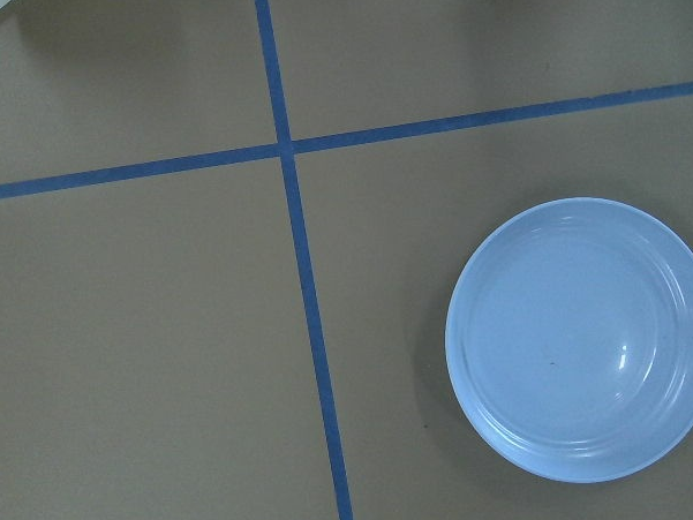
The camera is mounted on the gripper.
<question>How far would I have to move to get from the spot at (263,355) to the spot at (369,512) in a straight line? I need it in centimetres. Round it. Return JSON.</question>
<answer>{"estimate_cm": 14}</answer>
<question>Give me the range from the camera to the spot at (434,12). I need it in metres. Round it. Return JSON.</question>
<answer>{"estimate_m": 0.40}</answer>
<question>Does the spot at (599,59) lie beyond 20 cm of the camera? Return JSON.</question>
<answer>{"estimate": true}</answer>
